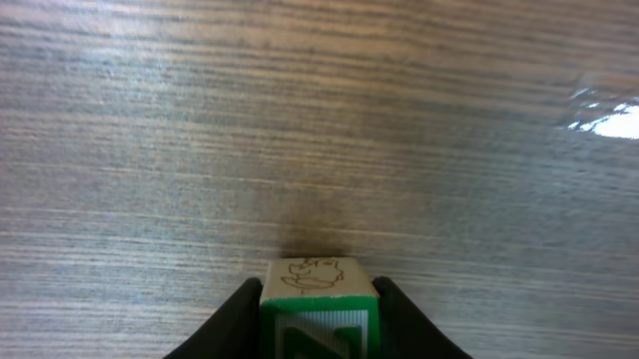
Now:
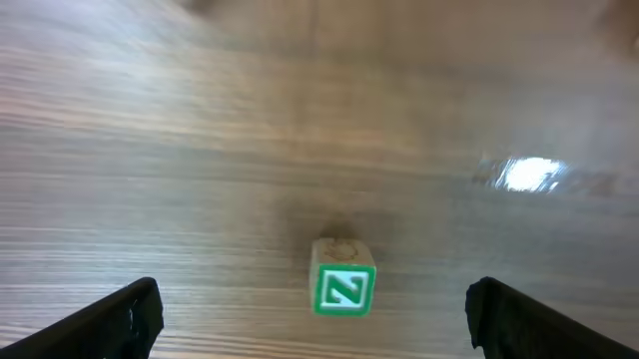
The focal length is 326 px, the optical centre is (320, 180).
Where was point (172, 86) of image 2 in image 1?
out of view
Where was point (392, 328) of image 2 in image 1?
out of view
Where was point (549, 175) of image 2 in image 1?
out of view
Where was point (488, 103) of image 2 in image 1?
out of view
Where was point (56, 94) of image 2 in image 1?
out of view
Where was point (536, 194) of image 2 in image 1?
out of view
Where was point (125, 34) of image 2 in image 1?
out of view
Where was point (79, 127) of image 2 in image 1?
out of view
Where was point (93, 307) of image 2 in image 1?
on the gripper
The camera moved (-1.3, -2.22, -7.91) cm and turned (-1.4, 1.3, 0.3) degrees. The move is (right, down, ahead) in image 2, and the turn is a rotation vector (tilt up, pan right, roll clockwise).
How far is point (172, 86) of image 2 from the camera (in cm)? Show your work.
In image 1: out of view, so can't triangulate
Estimated depth: about 16.1 cm
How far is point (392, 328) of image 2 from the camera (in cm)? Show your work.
In image 1: out of view, so can't triangulate
Estimated depth: about 20.8 cm
